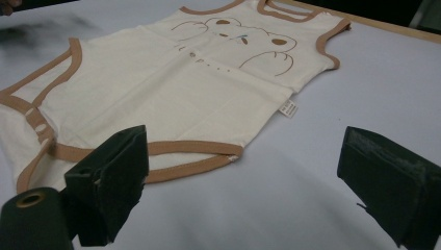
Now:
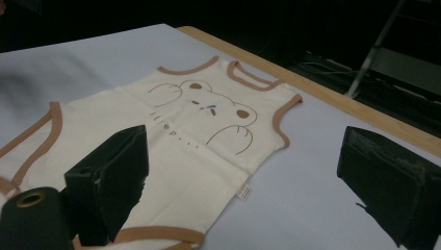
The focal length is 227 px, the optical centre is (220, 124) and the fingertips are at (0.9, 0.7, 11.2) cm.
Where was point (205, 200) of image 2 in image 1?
[242, 116]
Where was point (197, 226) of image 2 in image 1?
[233, 140]
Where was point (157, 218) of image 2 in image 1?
[186, 133]
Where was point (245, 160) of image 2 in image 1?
[287, 80]
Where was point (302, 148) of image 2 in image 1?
[356, 68]
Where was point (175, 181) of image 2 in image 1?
[205, 101]
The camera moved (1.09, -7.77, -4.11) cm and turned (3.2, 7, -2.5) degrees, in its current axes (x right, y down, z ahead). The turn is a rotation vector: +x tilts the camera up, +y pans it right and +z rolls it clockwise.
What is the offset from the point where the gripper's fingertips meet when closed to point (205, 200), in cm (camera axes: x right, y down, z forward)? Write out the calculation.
Match in image 1: (242, 116)
Lens distortion: small
Without the rotation = (242, 116) rotated by (-3.2, -7, 2.5) degrees = (214, 129)
Parallax in y = 129 - 200 = -71 px
Pixels from centre = 129 - 124 = 5 px
Depth = (focal length * move down - pixels from centre * move ahead) / parallax = (227 * (-7.77) - 5 * (-4.11)) / (-71) = (-1763.79 - (-20.55)) / (-71) = -1743.24 / (-71) = 24.6 cm
Right of the camera = (x - centre x) * depth / focal length = (205 - 220) * 24.6 / 227 = -1.6 cm
Down from the camera = (y - centre y) * depth / focal length = (200 - 124) * 24.6 / 227 = 8.2 cm
Offset = (right, down, depth) - fingertips = (-1.6, 8.2, 24.6) - (0.9, 0.7, 11.2) = (-2.5, 7.5, 13.4) cm
Would closing now pinch that exact spot? no
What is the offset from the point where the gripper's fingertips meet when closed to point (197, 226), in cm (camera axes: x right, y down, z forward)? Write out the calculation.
Match in image 1: (233, 140)
Lens distortion: small
Without the rotation = (233, 140) rotated by (-3.2, -7, 2.5) degrees = (204, 153)
Parallax in y = 153 - 226 = -73 px
Pixels from centre = 153 - 124 = 29 px
Depth = (focal length * move down - pixels from centre * move ahead) / parallax = (227 * (-7.77) - 29 * (-4.11)) / (-73) = (-1763.79 - (-119.19)) / (-73) = -1644.6 / (-73) = 22.5 cm
Right of the camera = (x - centre x) * depth / focal length = (197 - 220) * 22.5 / 227 = -2.3 cm
Down from the camera = (y - centre y) * depth / focal length = (226 - 124) * 22.5 / 227 = 10.1 cm
Offset = (right, down, depth) - fingertips = (-2.3, 10.1, 22.5) - (0.9, 0.7, 11.2) = (-3.2, 9.4, 11.3) cm
Would closing now pinch that exact spot? no
